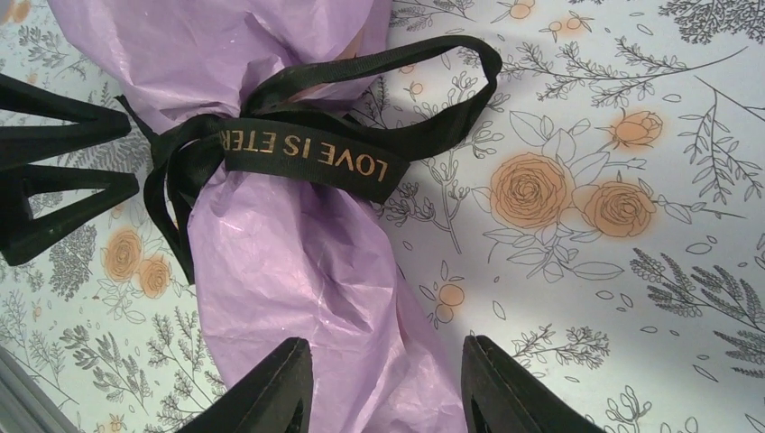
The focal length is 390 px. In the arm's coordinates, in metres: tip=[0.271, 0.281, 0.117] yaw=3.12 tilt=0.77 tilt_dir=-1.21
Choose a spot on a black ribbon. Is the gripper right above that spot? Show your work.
Black ribbon: at (290, 140)
Going straight down, the gripper lands at: (468, 339)
Offset right in the picture ≈ -0.060 m
Offset up in the picture ≈ 0.086 m
Picture right, in the arm's axes = (cos(yaw), sin(yaw)) = (cos(3.12), sin(3.12)) = (-1.000, 0.022)
Picture up, in the arm's axes = (-sin(yaw), cos(yaw)) = (-0.022, -1.000)
Move = offset right * picture right + offset up * picture up = -0.060 * (-1.000, 0.022) + 0.086 * (-0.022, -1.000) = (0.058, -0.087) m
New position = tip + move = (0.271, 0.281) + (0.058, -0.087) = (0.329, 0.194) m
Distance to move = sqrt(0.058^2 + (-0.087)^2) = 0.105 m
Lined up (within 0.02 m)? 0.105 >= 0.02, so no
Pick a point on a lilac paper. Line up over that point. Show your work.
Lilac paper: at (299, 277)
Going straight down, the gripper lands at: (468, 339)
Offset right in the picture ≈ -0.061 m
Offset up in the picture ≈ 0.028 m
Picture right, in the arm's axes = (cos(yaw), sin(yaw)) = (cos(3.12), sin(3.12)) = (-1.000, 0.022)
Picture up, in the arm's axes = (-sin(yaw), cos(yaw)) = (-0.022, -1.000)
Move = offset right * picture right + offset up * picture up = -0.061 * (-1.000, 0.022) + 0.028 * (-0.022, -1.000) = (0.060, -0.029) m
New position = tip + move = (0.271, 0.281) + (0.060, -0.029) = (0.331, 0.252) m
Distance to move = sqrt(0.060^2 + (-0.029)^2) = 0.067 m
Lined up before moving (within 0.02 m)? 0.067 >= 0.02, so no
